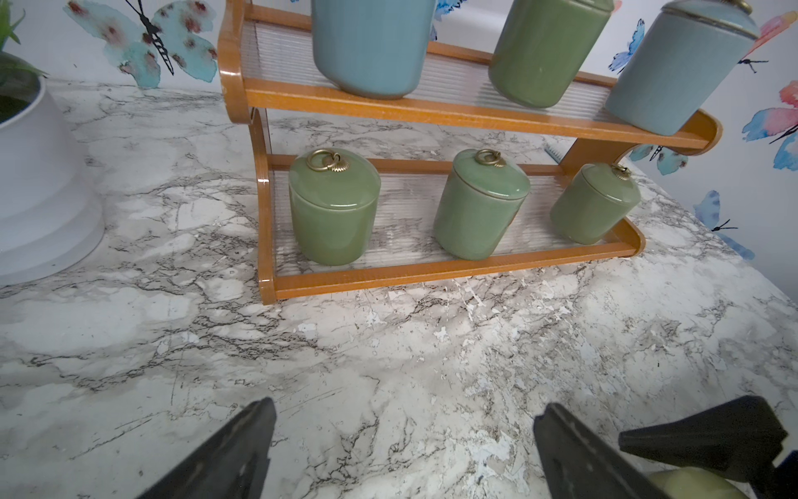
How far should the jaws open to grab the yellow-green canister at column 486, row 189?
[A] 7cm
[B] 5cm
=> [A]
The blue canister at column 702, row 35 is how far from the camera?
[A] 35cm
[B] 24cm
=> [B]
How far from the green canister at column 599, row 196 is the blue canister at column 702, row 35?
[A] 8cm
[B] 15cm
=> [B]
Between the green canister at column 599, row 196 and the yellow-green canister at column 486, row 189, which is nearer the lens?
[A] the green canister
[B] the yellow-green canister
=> [B]
